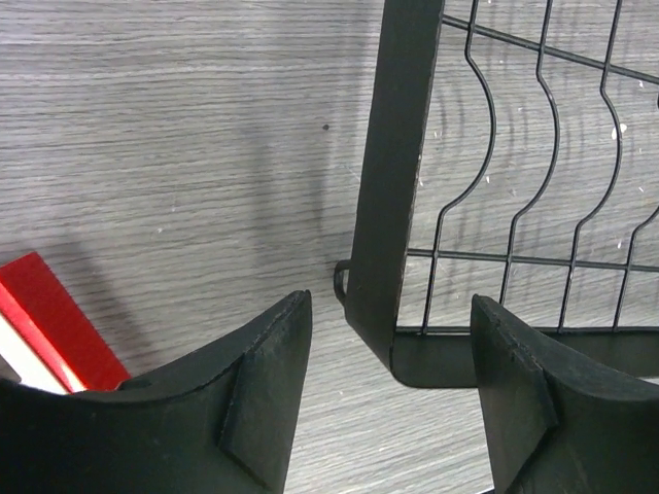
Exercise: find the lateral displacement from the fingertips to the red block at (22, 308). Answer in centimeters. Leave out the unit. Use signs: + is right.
-11
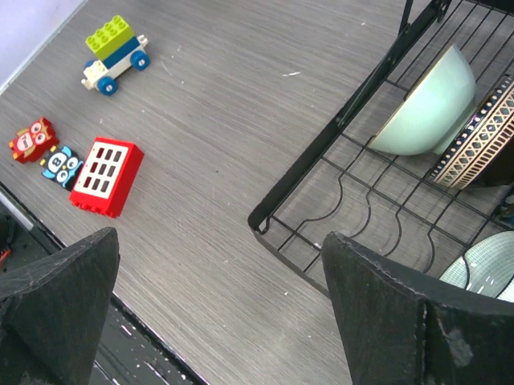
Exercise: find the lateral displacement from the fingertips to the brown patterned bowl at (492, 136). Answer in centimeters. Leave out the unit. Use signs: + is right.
22
